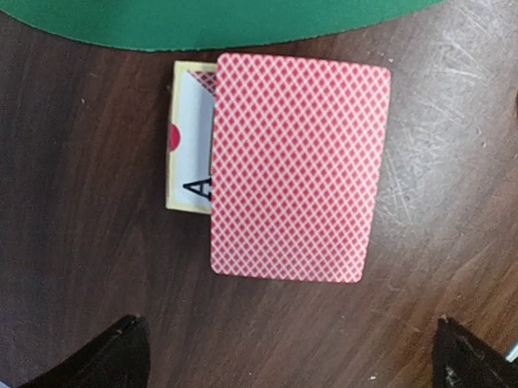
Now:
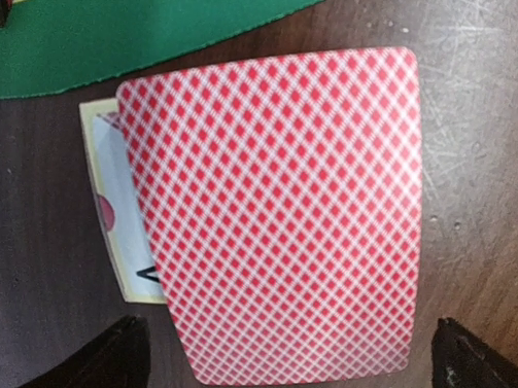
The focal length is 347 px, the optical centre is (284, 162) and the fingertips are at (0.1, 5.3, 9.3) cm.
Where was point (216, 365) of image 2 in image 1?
[231, 256]
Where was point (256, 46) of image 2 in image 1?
[295, 52]
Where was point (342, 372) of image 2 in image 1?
[315, 274]
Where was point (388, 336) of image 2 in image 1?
[348, 260]
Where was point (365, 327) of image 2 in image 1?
[334, 250]
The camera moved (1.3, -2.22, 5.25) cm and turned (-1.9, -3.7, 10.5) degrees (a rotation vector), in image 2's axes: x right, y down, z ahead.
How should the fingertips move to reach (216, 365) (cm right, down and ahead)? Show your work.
Match in image 1: (231, 256)
Lens distortion: too large to triangulate
Estimated depth ≈ 8.6 cm
Right of the camera ≈ -1.9 cm
Down from the camera ≈ 5.8 cm
Offset = (right, down, depth) − fingertips = (-1.9, 5.8, 8.6) − (0.1, 5.3, 9.3) = (-2.0, 0.5, -0.7) cm
If I closed now, would that point be between the fingertips? maybe
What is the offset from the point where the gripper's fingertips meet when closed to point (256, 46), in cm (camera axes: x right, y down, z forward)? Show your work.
Match in image 1: (295, 52)
Lens distortion: small
With the camera's turn undone = (295, 52) rotated by (1.9, 3.7, -10.5) degrees = (296, 37)
Shift in x = 296 − 256 = 40 px
Pixels from centre = 296 − 284 = 12 px
Depth = (focal length × move right − pixels from centre × move ahead) ÷ shift = (347 × 1.3 − 12 × 5.25) ÷ 40 = (451.1 − 63) ÷ 40 = 388.1 ÷ 40 = 9.7 cm
Right of the camera ≈ -0.8 cm
Down from the camera ≈ -3.4 cm
Offset = (right, down, depth) − fingertips = (-0.8, -3.4, 9.7) − (0.1, 5.3, 9.3) = (-0.9, -8.7, 0.4) cm
If I closed now, would that point be between the fingertips? no
